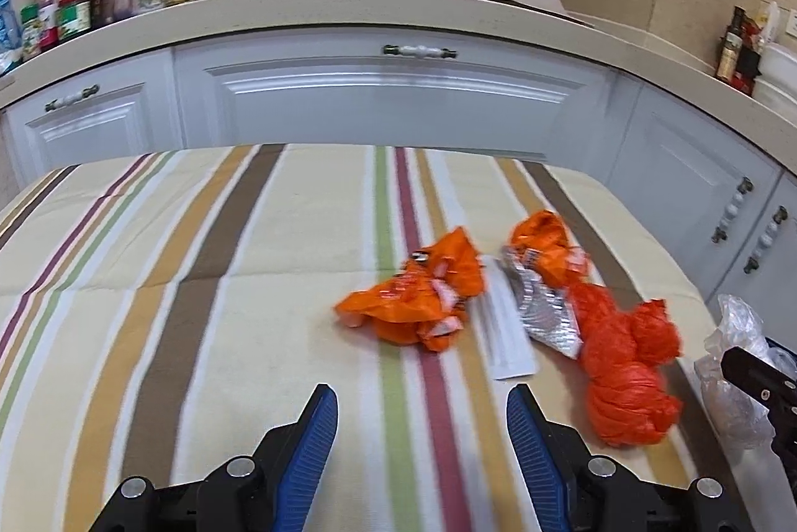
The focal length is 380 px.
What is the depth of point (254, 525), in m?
0.06
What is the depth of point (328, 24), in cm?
44.7
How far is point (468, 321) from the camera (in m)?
0.21
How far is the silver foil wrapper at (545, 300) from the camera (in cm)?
22.2
